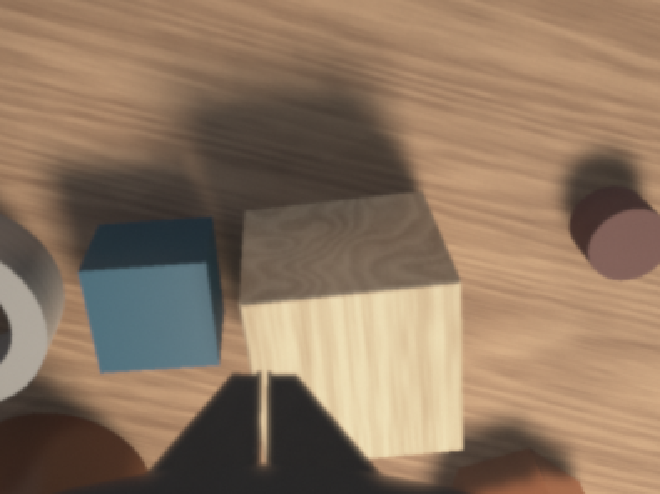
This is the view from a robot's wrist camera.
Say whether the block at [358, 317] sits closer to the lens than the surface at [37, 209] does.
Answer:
Yes
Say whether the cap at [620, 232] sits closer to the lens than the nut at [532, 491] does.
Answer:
Yes
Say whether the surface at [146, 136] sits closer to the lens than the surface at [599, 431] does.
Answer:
Yes
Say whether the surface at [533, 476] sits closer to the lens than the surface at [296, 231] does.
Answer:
No
